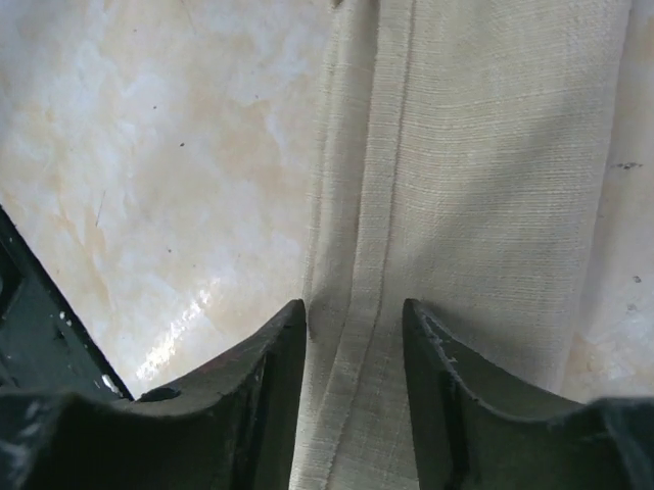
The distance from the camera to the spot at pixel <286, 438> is 0.10 metres.
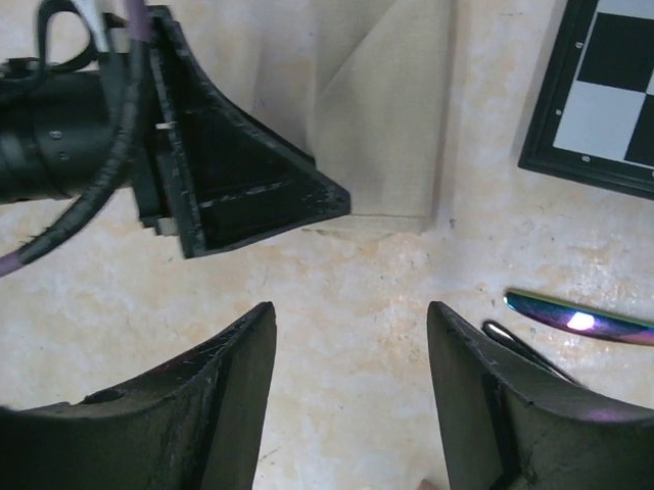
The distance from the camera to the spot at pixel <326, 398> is 0.32 metres.
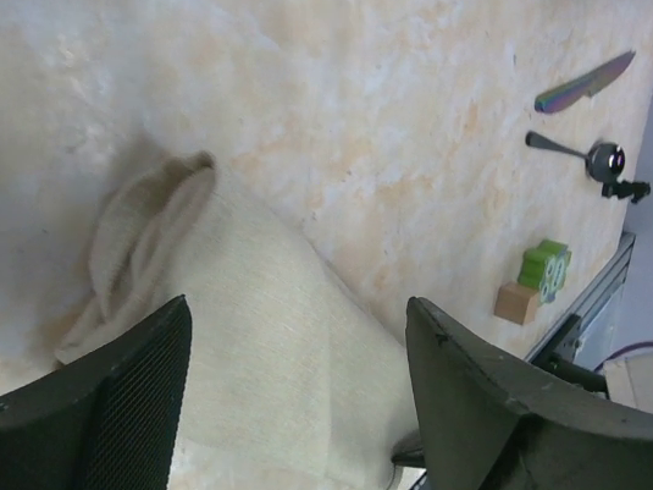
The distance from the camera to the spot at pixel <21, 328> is 0.15 metres.
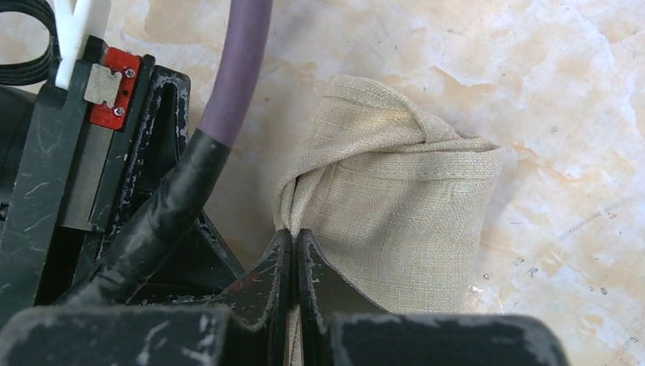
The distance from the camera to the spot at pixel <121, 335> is 0.03 metres.
